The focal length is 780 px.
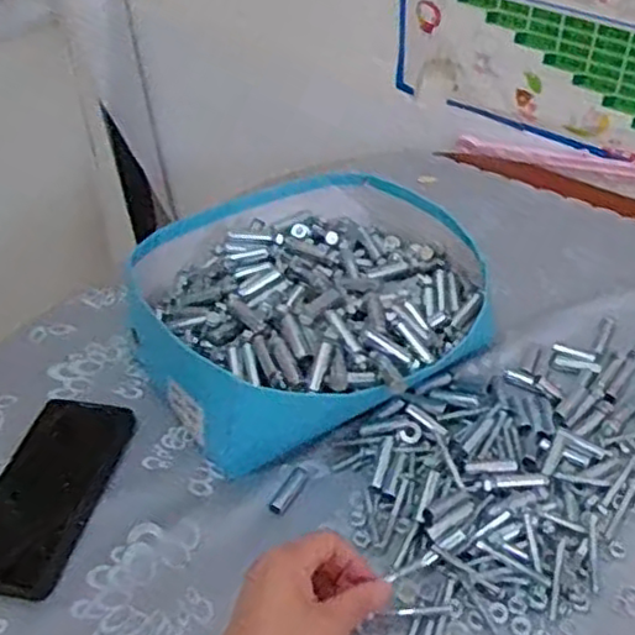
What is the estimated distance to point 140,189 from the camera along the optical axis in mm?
1486

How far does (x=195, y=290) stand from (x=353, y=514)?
0.249 meters

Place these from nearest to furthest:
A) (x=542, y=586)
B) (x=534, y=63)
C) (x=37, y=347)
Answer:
(x=542, y=586) < (x=37, y=347) < (x=534, y=63)

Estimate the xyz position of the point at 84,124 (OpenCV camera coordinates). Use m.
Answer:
(-0.398, -0.332, 1.370)

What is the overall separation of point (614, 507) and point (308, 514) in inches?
8.88

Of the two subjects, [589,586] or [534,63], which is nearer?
[589,586]

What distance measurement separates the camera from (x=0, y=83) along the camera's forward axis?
4.132 feet

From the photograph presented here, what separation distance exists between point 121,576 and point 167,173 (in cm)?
105.3

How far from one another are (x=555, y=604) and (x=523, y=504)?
0.072 m

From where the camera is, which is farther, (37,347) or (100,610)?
(37,347)

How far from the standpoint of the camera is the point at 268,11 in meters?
1.420

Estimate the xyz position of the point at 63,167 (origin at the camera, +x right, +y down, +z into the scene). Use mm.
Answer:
(-440, -261, 1392)

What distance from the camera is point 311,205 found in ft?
2.550

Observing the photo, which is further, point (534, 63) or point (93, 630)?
point (534, 63)

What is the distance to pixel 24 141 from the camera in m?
1.324

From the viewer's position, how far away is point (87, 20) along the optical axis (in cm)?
130.0

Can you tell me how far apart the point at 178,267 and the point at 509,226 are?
369mm

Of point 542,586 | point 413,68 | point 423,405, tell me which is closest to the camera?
point 542,586

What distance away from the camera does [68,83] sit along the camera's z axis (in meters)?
1.322

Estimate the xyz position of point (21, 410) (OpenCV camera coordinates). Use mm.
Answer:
(-241, 77, 656)

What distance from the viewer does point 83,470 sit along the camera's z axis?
61.4 centimetres

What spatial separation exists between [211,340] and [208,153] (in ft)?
3.104

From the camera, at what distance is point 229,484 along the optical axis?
1.975 ft
